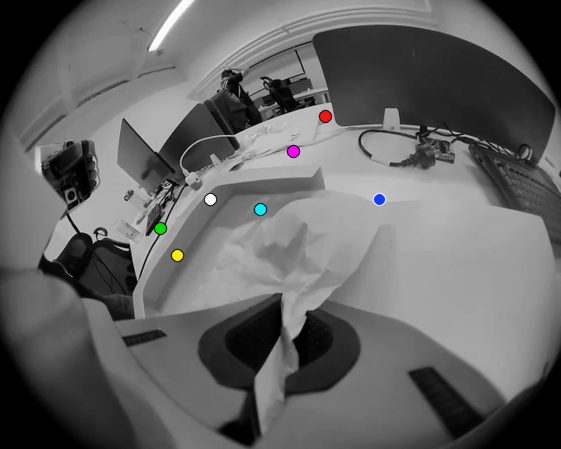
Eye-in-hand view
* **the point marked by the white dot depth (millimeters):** 231
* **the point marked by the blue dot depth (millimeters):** 150
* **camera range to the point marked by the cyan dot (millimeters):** 201
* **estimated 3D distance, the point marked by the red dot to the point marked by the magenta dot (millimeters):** 315
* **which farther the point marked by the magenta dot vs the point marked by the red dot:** point marked by the red dot
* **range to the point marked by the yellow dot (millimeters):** 205
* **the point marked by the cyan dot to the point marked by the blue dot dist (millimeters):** 170
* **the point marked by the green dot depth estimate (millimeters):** 447
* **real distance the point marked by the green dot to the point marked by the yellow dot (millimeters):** 409
